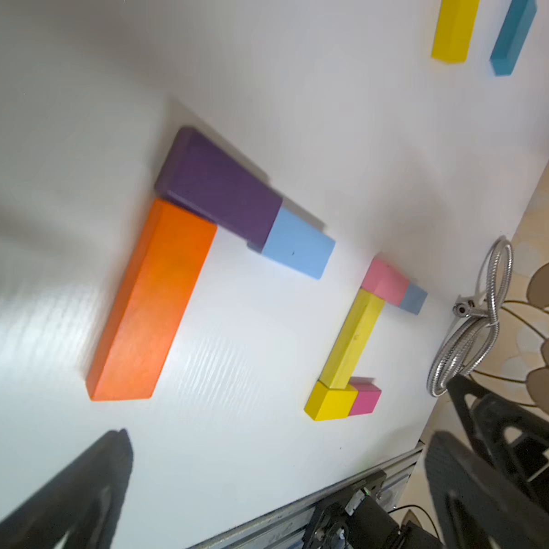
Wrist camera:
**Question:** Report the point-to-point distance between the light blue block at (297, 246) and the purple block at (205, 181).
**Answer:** 7.0 centimetres.

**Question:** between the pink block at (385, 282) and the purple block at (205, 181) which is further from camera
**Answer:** The pink block.

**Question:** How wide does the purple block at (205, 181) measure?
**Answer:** 2.8 centimetres.

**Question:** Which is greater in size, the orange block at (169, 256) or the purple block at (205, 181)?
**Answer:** The orange block.

